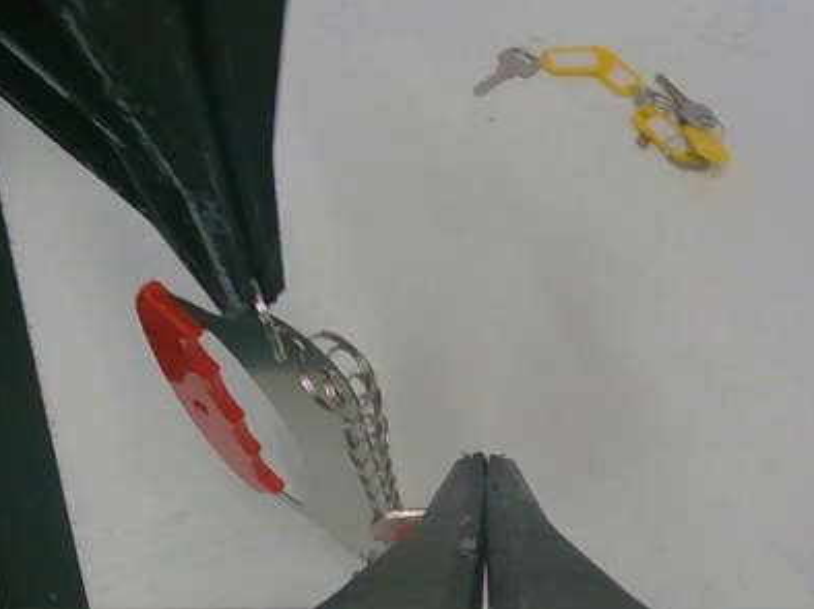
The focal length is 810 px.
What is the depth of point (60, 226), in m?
0.407
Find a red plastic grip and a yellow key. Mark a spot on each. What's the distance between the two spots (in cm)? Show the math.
Red plastic grip: at (193, 374), depth ≈ 22.6 cm
Yellow key: at (565, 60), depth ≈ 51.6 cm
Difference in the image plane ≈ 24.4 cm
Depth difference = 51.6 − 22.6 = 29.0 cm
Distance = √(difference in the image plane² + depth difference²) = √(24.4² + 29.0²) = 37.9 cm
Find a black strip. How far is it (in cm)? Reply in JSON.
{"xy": [32, 552], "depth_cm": 33.2}
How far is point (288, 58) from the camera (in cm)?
48.4
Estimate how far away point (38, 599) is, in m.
0.324
